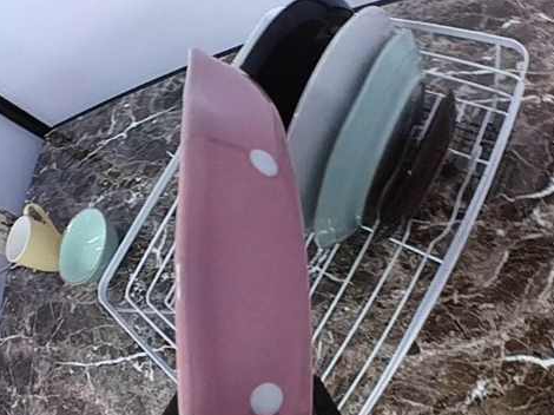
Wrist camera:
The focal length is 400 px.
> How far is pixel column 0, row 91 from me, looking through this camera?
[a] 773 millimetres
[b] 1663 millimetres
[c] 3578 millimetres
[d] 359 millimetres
[a] 773 millimetres
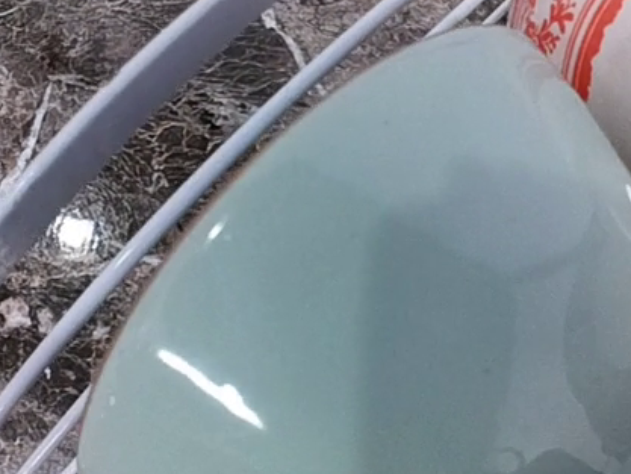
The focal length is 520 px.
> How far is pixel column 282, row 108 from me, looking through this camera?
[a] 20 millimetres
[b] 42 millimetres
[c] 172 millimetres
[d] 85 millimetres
[c] 172 millimetres
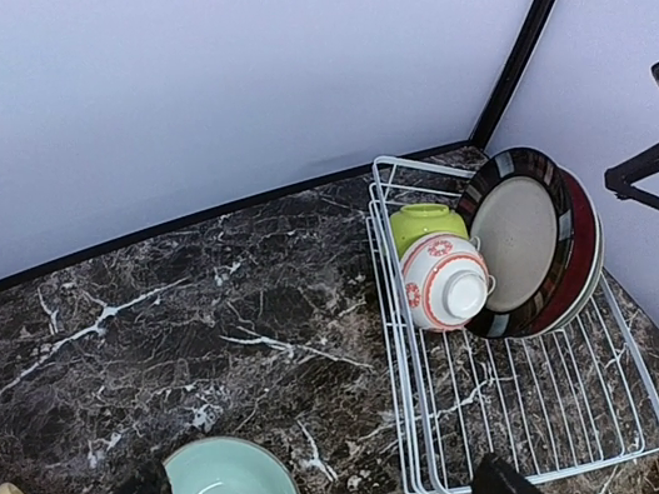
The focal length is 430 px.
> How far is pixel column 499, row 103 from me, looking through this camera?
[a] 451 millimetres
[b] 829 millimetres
[b] 829 millimetres
